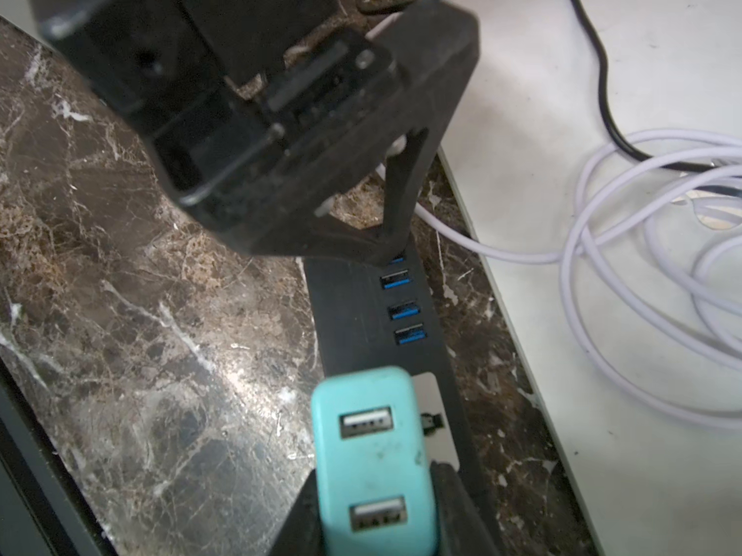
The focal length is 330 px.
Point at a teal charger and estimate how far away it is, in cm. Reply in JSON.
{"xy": [375, 486], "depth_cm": 7.3}
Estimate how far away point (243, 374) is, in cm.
16.6
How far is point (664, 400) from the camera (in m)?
0.136
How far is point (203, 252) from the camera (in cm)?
18.1
